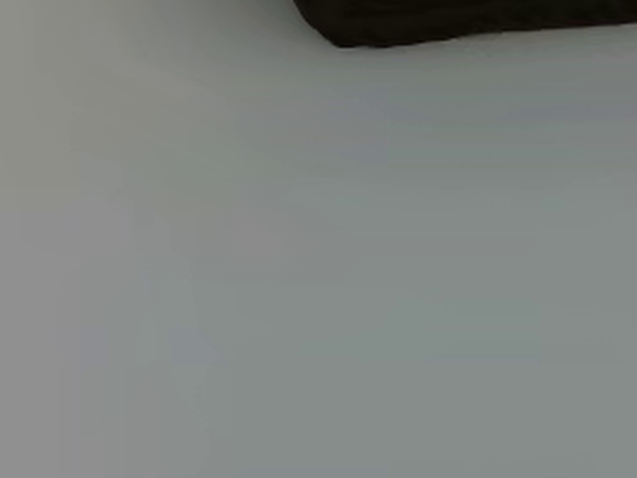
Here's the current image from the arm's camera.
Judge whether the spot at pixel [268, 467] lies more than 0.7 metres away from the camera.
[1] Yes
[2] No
[2] No
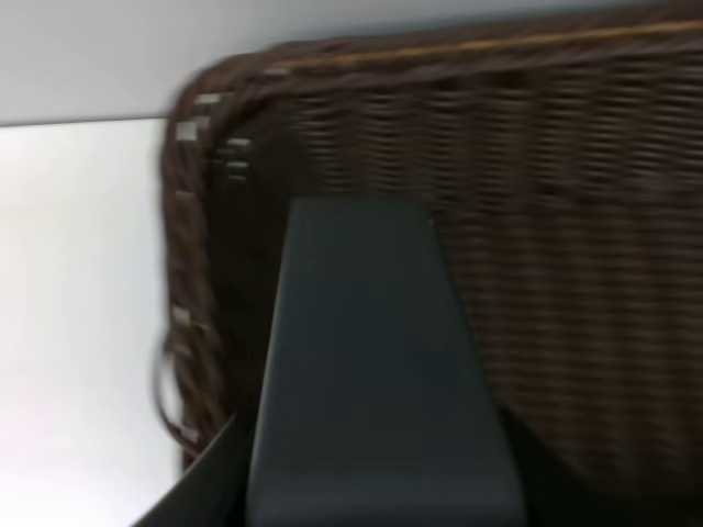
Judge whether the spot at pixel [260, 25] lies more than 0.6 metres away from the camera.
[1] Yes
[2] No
[2] No
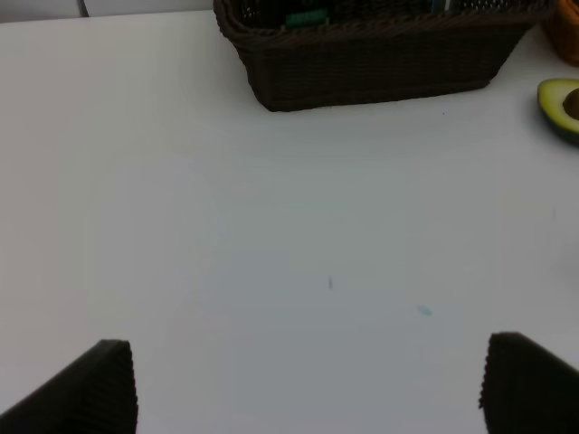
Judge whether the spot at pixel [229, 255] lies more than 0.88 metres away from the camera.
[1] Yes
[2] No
[2] No
